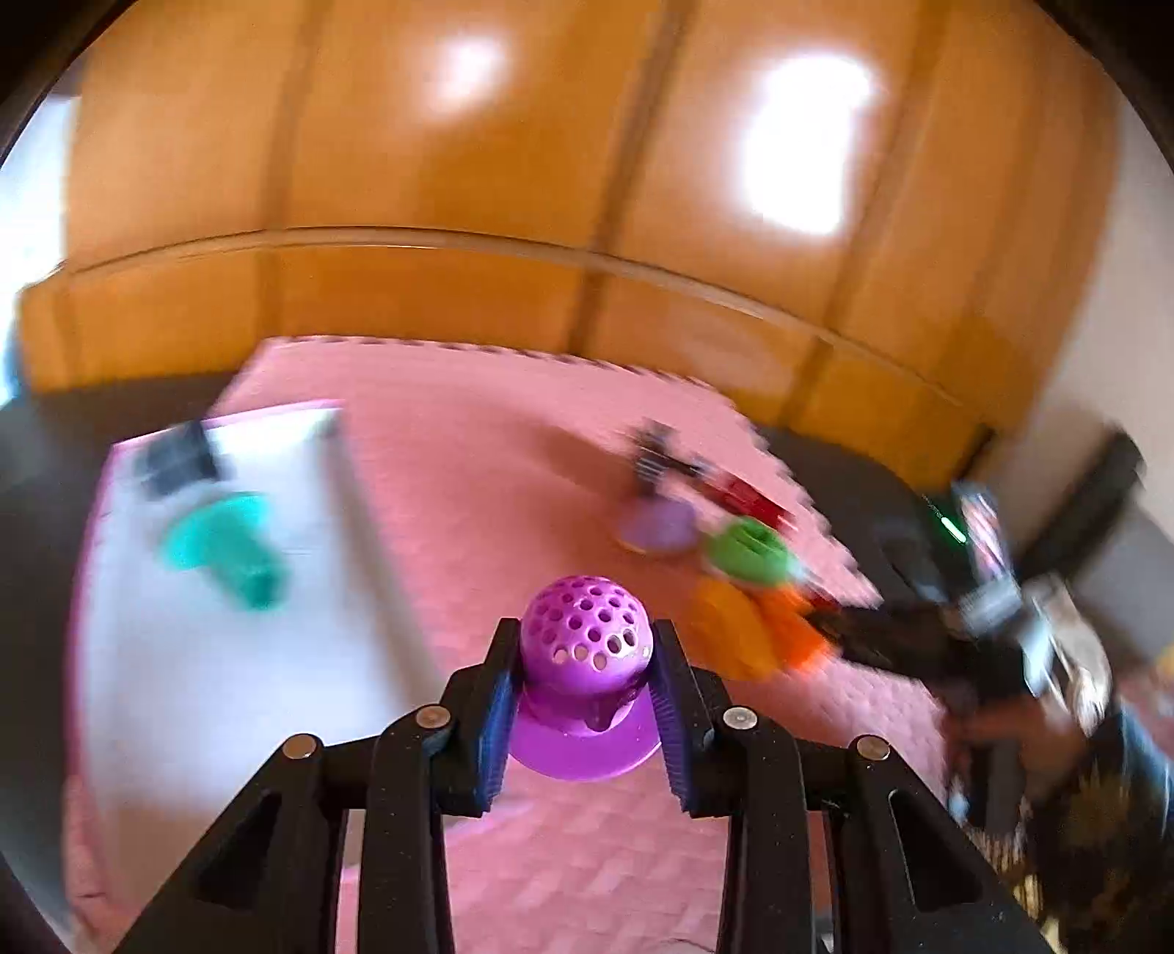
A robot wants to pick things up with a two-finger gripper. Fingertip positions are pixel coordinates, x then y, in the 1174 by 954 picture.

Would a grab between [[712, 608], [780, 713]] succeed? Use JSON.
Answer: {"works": false, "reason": "finger_hits_object"}

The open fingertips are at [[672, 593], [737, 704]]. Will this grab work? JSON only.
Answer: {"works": false, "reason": "slips"}

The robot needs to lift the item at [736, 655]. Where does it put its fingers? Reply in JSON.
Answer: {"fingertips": [[692, 588], [760, 692]]}

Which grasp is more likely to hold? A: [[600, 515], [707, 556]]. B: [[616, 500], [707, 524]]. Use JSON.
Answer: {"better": "B", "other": "blocked"}

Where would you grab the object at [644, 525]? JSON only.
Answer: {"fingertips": [[619, 499], [702, 522]]}

